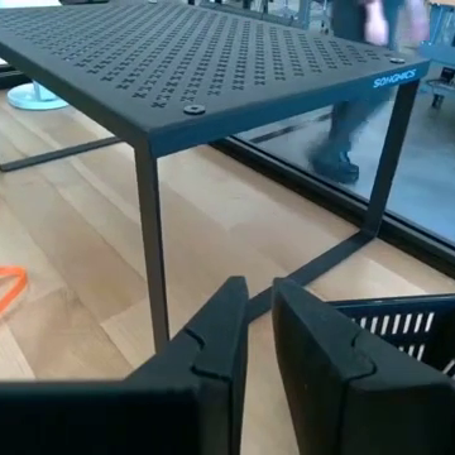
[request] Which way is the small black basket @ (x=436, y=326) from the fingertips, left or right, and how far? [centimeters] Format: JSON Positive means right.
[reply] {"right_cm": 11.4}
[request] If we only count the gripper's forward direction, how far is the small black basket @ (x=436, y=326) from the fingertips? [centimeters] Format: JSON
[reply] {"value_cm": 11.0}
